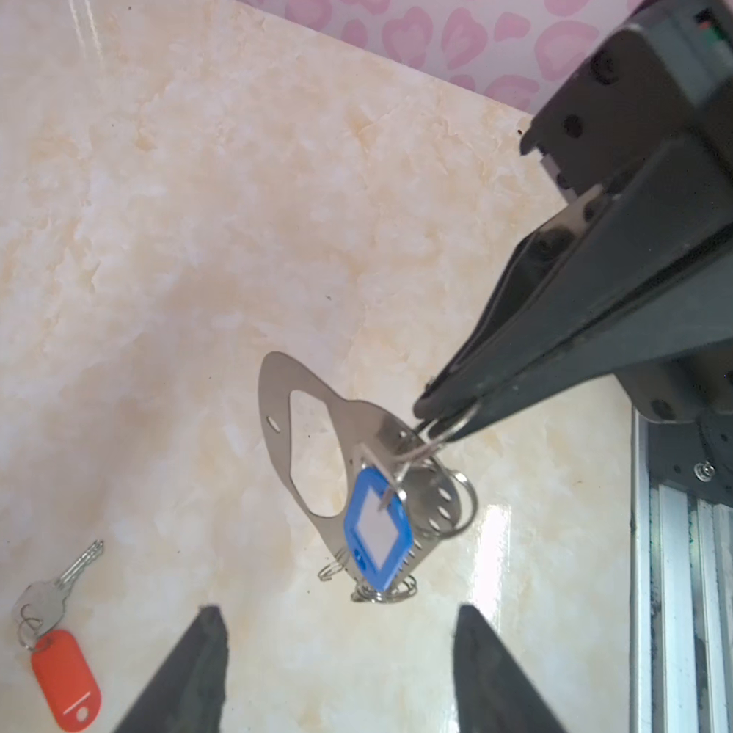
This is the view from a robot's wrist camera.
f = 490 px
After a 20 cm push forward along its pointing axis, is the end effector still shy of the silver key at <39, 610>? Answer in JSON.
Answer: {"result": false}
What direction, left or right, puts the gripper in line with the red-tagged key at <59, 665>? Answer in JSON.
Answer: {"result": "left"}
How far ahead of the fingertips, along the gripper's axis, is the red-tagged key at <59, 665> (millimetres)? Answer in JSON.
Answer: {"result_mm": 104}
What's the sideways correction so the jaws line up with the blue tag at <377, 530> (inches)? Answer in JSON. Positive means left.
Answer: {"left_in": -0.5}
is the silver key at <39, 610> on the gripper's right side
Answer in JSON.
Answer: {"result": false}
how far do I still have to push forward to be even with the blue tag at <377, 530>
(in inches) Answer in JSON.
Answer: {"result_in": 1.3}
